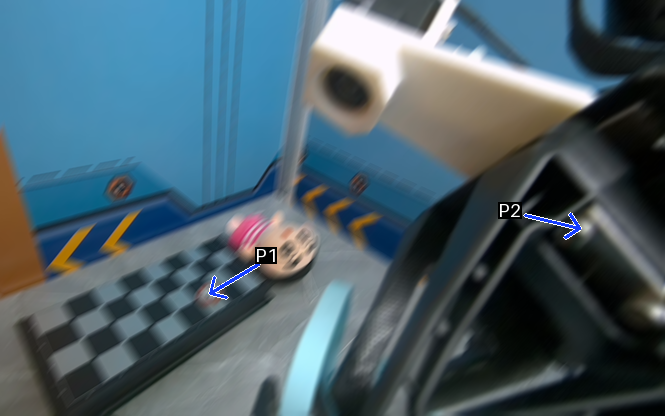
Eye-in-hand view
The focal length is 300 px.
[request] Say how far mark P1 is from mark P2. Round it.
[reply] 46 cm
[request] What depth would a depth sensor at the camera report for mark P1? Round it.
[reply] 45 cm
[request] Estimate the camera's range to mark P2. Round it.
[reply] 8 cm
